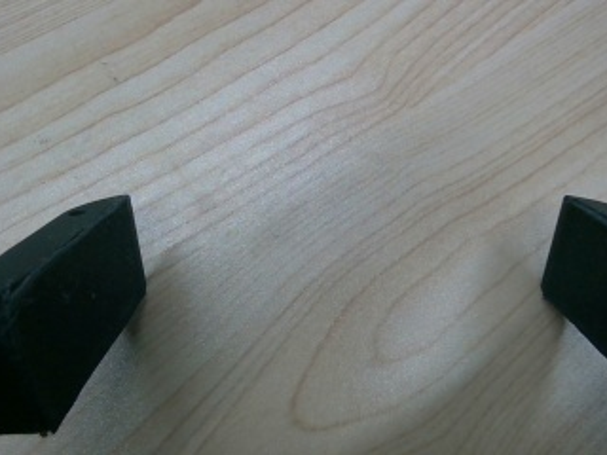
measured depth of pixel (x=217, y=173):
10.7 cm
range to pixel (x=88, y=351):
6.8 cm
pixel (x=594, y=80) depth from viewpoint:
11.7 cm
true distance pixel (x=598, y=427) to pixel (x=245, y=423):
7.5 cm
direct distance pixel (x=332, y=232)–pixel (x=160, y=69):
7.0 cm
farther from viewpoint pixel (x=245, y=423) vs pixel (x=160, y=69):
pixel (x=160, y=69)
